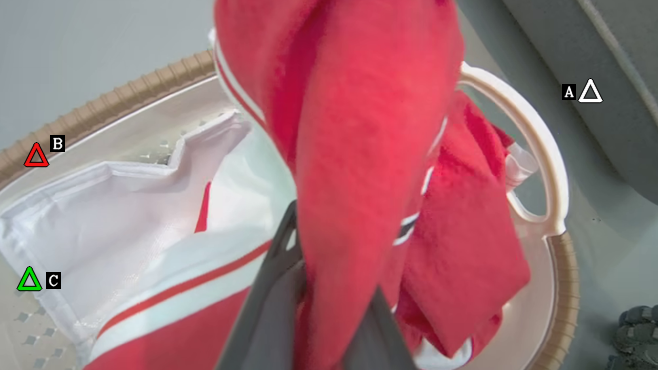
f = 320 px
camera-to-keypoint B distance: 12.8cm
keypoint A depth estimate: 34.6cm
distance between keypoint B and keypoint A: 46.9cm
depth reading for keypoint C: 14.4cm
